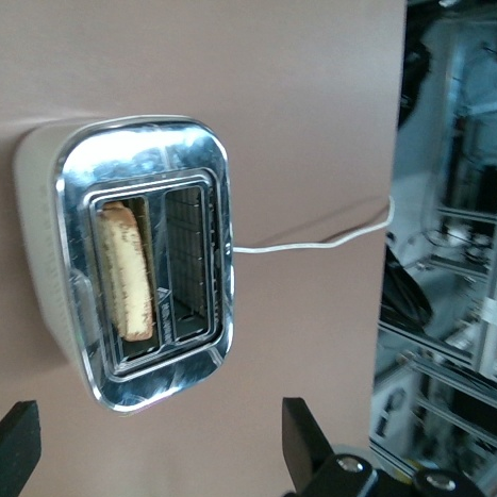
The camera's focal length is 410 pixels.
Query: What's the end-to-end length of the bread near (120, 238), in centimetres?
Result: 10.6
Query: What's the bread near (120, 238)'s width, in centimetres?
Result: 3.2
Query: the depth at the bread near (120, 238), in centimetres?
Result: 30.2
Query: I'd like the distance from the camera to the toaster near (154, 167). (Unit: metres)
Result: 0.311
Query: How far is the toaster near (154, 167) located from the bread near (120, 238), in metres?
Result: 0.060
